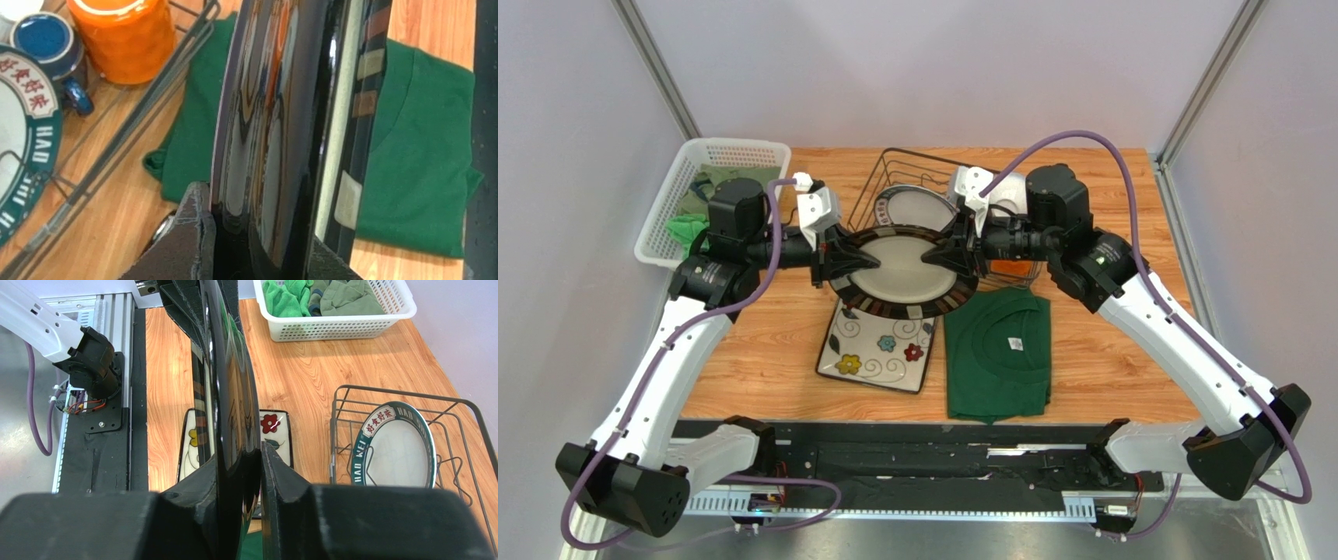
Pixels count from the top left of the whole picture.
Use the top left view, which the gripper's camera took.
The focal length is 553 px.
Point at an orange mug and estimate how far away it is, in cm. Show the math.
Location: (121, 15)
Opposite edges: (82, 37), (167, 1)
Apparent span = √((167 - 82)² + (37 - 1)²) = 92 px
Physical span ≈ 8.0 cm
Depth = focal length × physical span / apparent span = 553 × 8.0 / 92 = 48.1 cm
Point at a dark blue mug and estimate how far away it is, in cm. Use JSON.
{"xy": [51, 53], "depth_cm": 45.2}
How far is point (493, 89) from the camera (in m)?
0.555
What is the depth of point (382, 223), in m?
0.452
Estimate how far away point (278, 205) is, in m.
0.091
